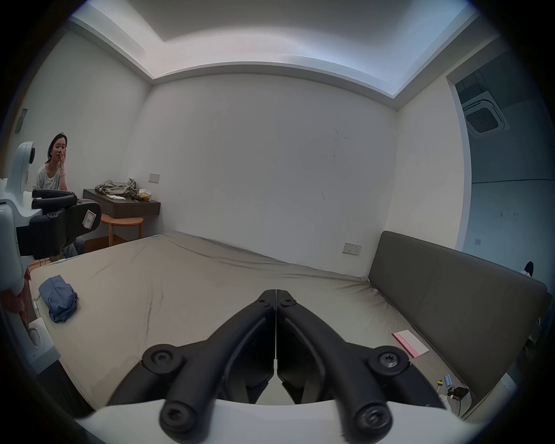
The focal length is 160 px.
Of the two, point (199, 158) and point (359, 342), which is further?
point (199, 158)

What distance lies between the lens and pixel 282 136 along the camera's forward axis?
4.476 feet

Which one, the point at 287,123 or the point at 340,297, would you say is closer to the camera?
the point at 340,297

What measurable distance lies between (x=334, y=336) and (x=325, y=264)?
148.4 centimetres

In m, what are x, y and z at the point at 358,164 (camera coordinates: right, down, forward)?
(0.748, -0.534, 1.345)

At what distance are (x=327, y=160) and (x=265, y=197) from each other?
0.647m

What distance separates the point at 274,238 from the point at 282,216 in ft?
0.683

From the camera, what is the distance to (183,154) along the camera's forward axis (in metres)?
1.437

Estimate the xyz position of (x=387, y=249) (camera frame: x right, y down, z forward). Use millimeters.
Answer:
(934, 231, 1179)

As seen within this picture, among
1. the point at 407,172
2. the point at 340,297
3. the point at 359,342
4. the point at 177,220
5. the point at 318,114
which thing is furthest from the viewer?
the point at 177,220

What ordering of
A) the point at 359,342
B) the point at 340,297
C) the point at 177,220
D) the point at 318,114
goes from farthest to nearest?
the point at 177,220 → the point at 318,114 → the point at 340,297 → the point at 359,342

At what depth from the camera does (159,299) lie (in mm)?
541

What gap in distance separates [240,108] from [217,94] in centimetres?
37.8

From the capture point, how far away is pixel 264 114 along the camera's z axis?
1.353 m

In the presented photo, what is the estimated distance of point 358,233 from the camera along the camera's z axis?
4.599 ft

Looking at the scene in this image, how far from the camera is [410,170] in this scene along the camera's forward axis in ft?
3.549

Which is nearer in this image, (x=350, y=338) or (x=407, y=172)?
(x=350, y=338)

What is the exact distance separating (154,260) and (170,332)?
599mm

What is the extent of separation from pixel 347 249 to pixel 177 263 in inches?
54.48

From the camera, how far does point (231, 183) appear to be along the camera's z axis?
1.434 m

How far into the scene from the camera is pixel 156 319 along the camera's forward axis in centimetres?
43.3

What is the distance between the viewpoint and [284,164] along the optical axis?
1.389m

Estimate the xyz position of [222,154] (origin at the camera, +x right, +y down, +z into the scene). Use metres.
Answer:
(-0.521, -0.644, 1.414)
